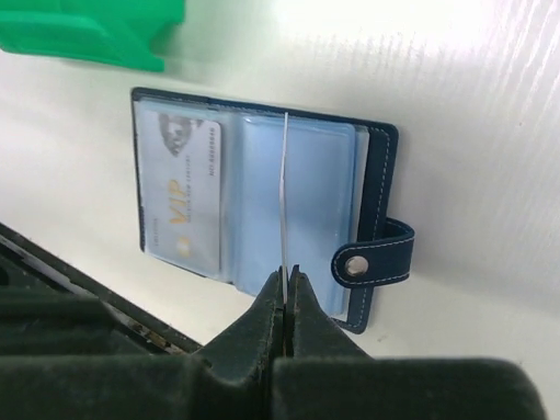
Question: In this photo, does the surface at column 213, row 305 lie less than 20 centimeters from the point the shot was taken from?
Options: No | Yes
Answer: No

